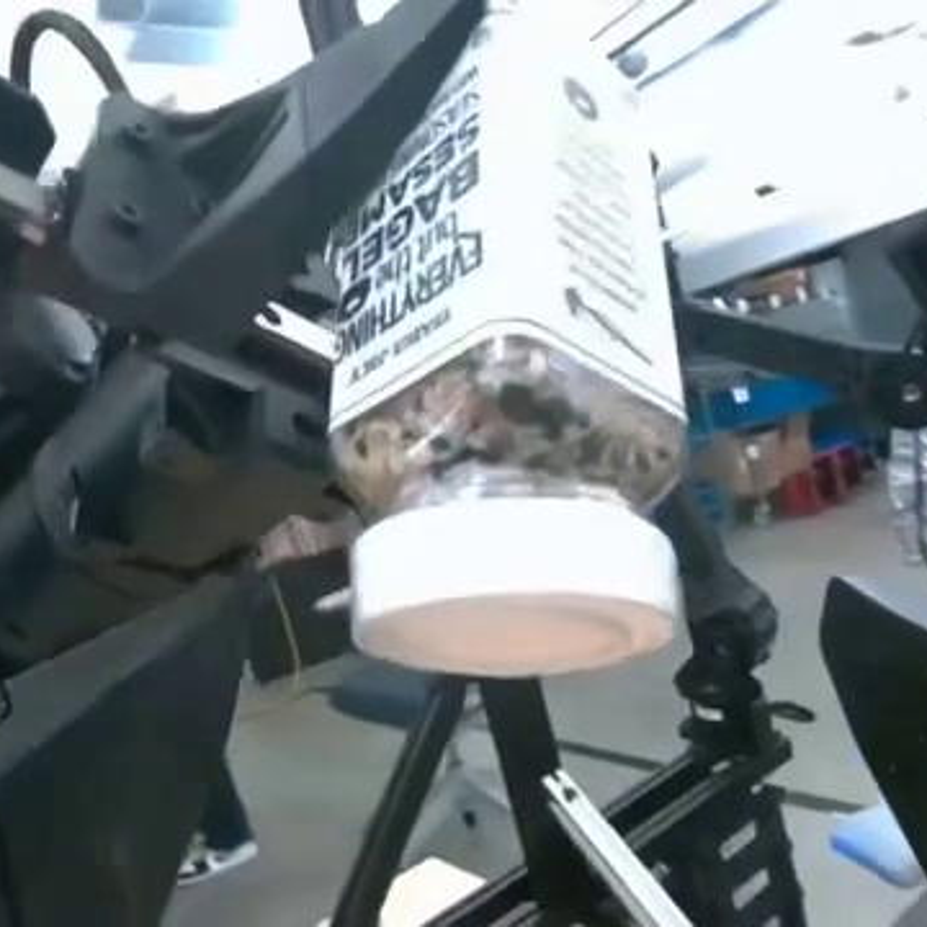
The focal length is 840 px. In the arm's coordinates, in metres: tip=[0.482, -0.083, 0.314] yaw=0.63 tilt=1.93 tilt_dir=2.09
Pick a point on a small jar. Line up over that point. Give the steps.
Small jar: at (508, 382)
Where the gripper would land: (548, 617)
Error right in the image ≈ 0.004 m
Error up in the image ≈ 0.003 m
Image right, in the arm's axes = (cos(yaw), sin(yaw)) = (cos(0.63), sin(0.63)) = (0.808, 0.589)
Image up, in the arm's axes = (-sin(yaw), cos(yaw)) = (-0.589, 0.808)
Move = error right × image right + error up × image up = 0.004 × (0.808, 0.589) + 0.003 × (-0.589, 0.808) = (0.001, 0.005) m
Target = tip + move = (0.482, -0.083) + (0.001, 0.005) = (0.483, -0.078) m
Length of the move = √(0.001² + 0.005²) = 0.005 m
Already lined up (within 0.02 m)? 0.005 < 0.02, so yes
